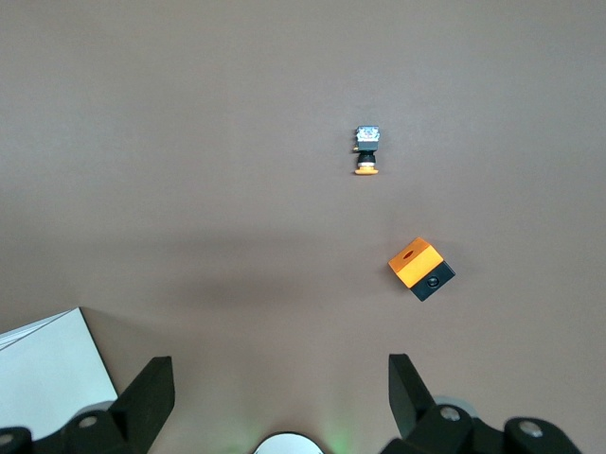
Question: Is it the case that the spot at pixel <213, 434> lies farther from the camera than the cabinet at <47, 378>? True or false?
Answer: True.

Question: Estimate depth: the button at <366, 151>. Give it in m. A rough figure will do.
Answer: Estimated at 0.60 metres.

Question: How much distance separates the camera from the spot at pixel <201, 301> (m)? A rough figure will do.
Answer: I'd estimate 0.68 metres.

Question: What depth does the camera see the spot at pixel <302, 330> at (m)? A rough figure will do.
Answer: I'd say 0.68 metres.

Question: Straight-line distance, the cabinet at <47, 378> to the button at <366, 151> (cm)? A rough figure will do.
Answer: Approximately 62 centimetres.

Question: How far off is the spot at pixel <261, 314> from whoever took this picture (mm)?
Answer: About 681 millimetres.

